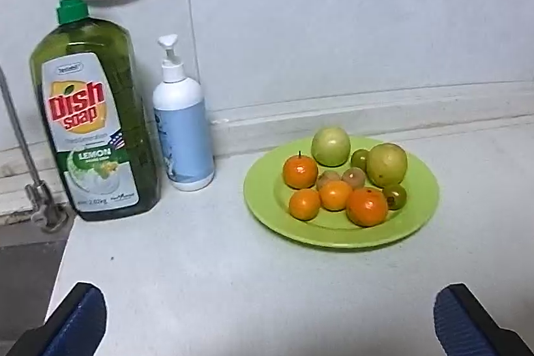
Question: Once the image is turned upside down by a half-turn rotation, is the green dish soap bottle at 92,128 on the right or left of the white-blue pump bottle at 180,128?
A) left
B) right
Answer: B) right

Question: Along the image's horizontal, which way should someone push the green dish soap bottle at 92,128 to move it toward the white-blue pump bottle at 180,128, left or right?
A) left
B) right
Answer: B) right

